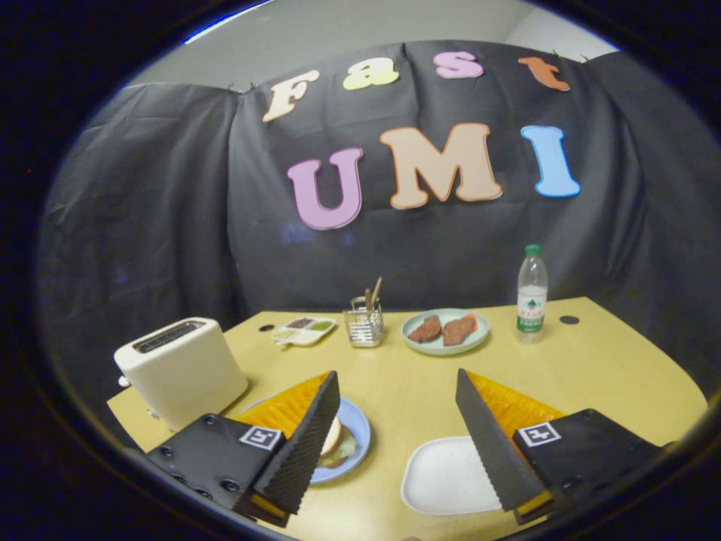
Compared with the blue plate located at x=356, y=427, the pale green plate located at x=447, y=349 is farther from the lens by 7.1 inches.
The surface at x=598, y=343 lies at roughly 12.4 inches from the camera.
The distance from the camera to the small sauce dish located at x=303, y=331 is 26.3 inches.
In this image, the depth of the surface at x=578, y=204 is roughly 21.5 inches.
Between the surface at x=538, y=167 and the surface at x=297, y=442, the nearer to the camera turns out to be the surface at x=297, y=442.
